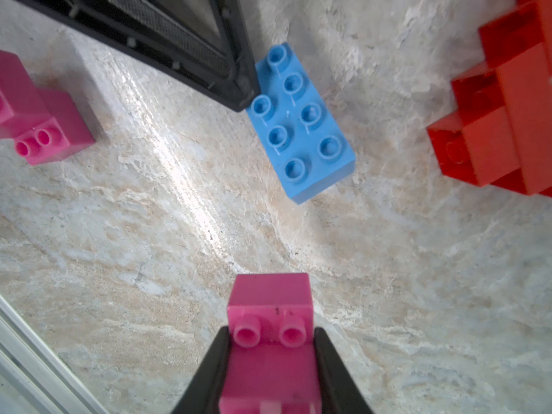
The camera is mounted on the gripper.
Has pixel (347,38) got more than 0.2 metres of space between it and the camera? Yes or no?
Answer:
no
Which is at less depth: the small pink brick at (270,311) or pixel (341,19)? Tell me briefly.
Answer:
Going with the small pink brick at (270,311).
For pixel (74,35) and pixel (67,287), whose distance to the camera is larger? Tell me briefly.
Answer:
That's pixel (67,287).
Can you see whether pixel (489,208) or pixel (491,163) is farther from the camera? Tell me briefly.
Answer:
Farther: pixel (489,208)
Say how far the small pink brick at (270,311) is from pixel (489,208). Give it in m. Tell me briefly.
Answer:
0.162 metres or so.
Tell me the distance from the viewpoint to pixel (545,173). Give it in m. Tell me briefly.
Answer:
0.114 metres from the camera.
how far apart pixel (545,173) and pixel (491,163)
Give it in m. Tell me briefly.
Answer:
Looks like 0.027 metres.
